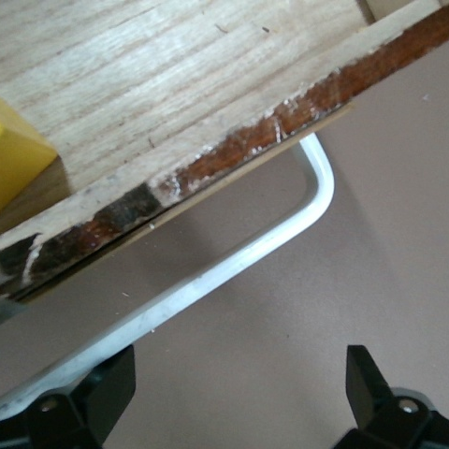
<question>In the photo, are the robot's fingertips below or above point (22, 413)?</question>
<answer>Above.</answer>
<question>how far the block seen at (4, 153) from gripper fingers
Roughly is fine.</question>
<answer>122 mm.</answer>
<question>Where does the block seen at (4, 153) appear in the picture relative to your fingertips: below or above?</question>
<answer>Above.</answer>
